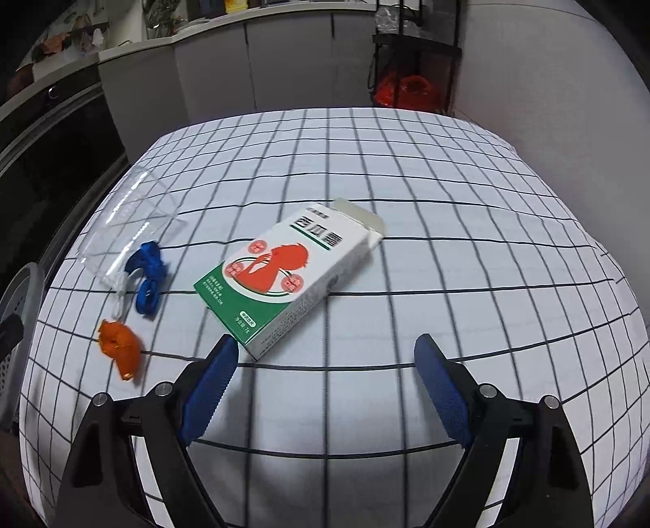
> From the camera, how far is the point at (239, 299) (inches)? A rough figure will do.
The point at (239, 299) sits about 5in away.
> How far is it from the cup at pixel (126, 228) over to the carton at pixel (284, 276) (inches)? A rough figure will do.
About 9in, straight-line.
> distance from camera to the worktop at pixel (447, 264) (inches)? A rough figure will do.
Somewhere near 6in.
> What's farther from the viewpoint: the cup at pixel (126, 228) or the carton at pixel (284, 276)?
The cup sits farther back.
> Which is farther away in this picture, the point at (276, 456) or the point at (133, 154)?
Farther: the point at (133, 154)
